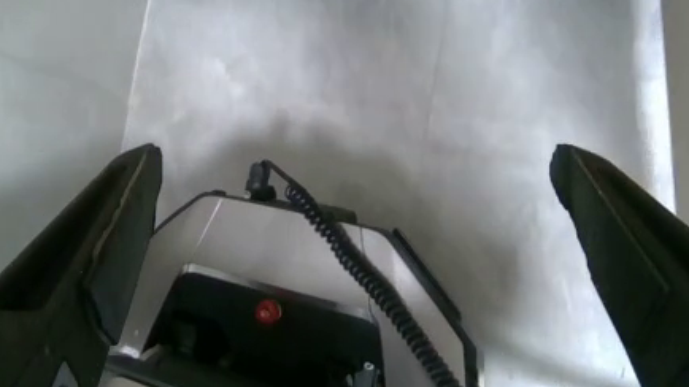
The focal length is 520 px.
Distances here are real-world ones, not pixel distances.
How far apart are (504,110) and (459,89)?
7.3 cm

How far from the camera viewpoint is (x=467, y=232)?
0.78 metres

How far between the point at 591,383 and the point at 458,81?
0.46 metres

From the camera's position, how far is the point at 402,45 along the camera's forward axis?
2.696 feet

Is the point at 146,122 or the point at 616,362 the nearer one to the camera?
the point at 616,362

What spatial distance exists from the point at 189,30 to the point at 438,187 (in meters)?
0.53

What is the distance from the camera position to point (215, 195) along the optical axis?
62.1 cm

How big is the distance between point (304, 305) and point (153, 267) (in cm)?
20.6

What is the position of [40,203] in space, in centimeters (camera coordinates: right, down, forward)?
(-49.5, 1.7, 82.4)

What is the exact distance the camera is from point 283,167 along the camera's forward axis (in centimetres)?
87.0

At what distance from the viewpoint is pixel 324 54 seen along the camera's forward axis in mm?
858

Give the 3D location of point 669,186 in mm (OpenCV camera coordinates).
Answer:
(431, -10, 710)

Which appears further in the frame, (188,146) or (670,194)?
(188,146)

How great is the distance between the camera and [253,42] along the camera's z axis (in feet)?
2.93

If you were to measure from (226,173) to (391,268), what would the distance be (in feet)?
1.47

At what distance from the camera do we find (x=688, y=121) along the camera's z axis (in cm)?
55.3

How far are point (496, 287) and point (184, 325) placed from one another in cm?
43.3

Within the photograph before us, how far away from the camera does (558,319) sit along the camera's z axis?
742 millimetres

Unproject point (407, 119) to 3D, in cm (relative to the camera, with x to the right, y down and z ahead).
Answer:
(9.6, -11.6, 81.5)

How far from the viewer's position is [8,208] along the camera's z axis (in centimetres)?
76.8
